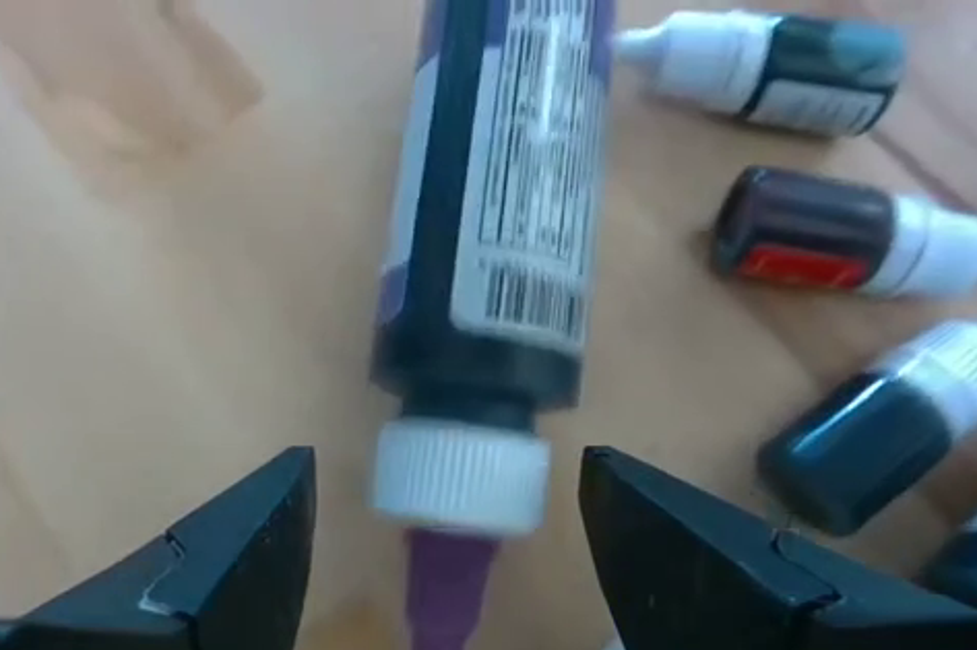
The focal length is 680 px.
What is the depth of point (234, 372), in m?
0.132
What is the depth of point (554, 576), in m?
0.120
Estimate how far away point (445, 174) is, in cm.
10.1
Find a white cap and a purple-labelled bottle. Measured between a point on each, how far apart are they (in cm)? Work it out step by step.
White cap: pixel (459, 473), depth: about 9.7 cm
Purple-labelled bottle: pixel (496, 197), depth: about 9.9 cm
Difference across the image: about 4.1 cm
Depth difference = 9.9 - 9.7 = 0.2 cm
Total distance = sqrt(difference across the image^2 + depth difference^2) = sqrt(4.1^2 + 0.2^2) = 4.1 cm
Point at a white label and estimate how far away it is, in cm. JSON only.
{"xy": [533, 166], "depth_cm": 10.1}
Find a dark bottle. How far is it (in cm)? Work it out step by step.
Position in the image: (854, 452)
Edges: (869, 370), (939, 460)
Size in pixels = sqrt((939 - 869)^2 + (460 - 370)^2) = 114 px
Actual size: about 1.7 cm
Distance = focal length * actual size / size in pixels = 680 * 1.7 / 114 = 10.1 cm
